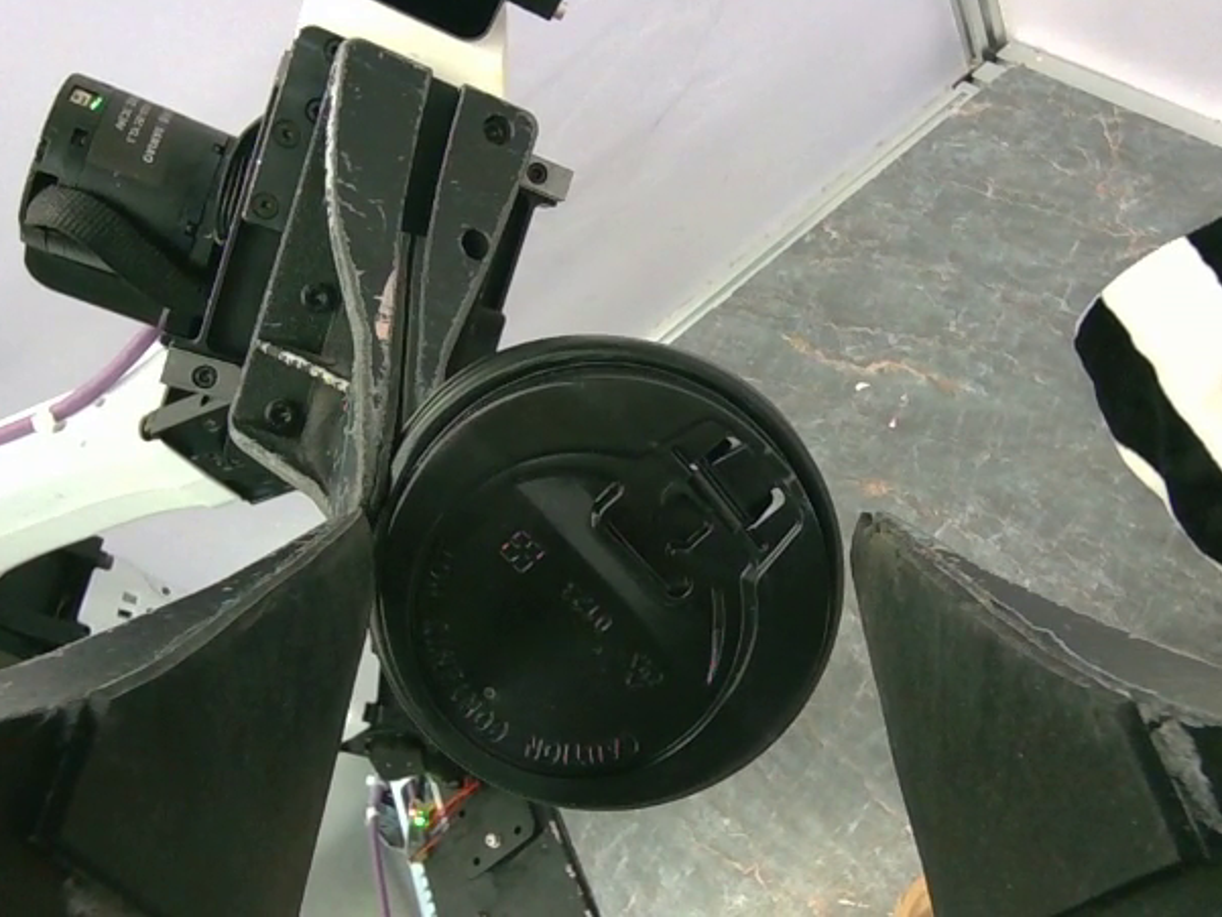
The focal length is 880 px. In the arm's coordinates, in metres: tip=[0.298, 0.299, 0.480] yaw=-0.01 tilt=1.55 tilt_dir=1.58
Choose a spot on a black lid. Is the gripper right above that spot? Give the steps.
Black lid: pixel (615, 572)
Spot straight below the gripper: (610, 530)
Error right in the image: about -0.002 m
Error up in the image: about -0.005 m
Image right, in the arm's axes = (cos(yaw), sin(yaw)) = (cos(-0.01), sin(-0.01)) = (1.000, -0.010)
Image up, in the arm's axes = (-sin(yaw), cos(yaw)) = (0.010, 1.000)
Move = error right * image right + error up * image up = -0.002 * (1.000, -0.010) + (-0.005) * (0.010, 1.000) = (-0.002, -0.005) m
New position = tip + move = (0.298, 0.299) + (-0.002, -0.005) = (0.296, 0.294) m
Length of the move = sqrt((-0.002)^2 + (-0.005)^2) = 0.005 m
Lined up (within 0.02 m)? 0.005 < 0.02, so yes
